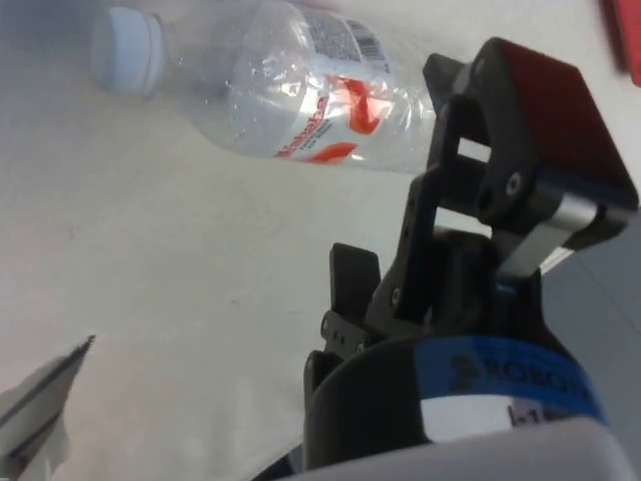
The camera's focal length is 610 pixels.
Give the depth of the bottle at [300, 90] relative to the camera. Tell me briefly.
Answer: Approximately 25.4 cm.
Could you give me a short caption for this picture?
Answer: Robot gripper over a white surface
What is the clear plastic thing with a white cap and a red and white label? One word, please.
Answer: Bottle
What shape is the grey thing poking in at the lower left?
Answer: It narrows to a sharp point, a bit like a triangle.
